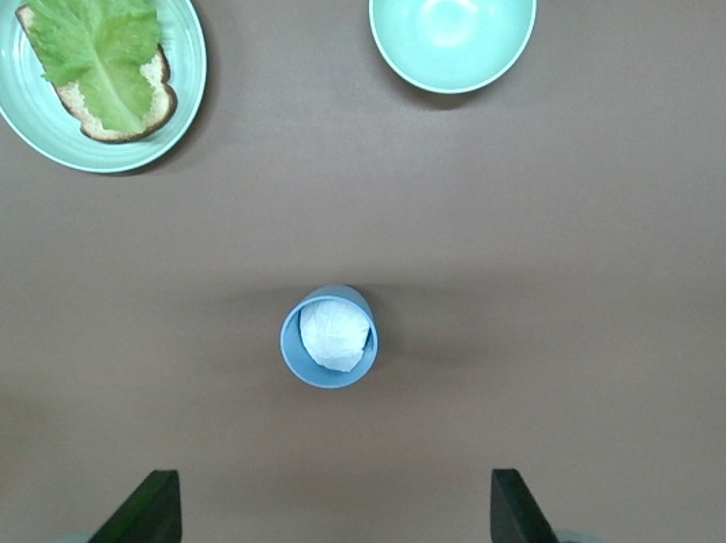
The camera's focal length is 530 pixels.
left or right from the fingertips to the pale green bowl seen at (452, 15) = Right.
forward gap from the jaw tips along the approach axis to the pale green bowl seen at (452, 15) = 0.33 meters.
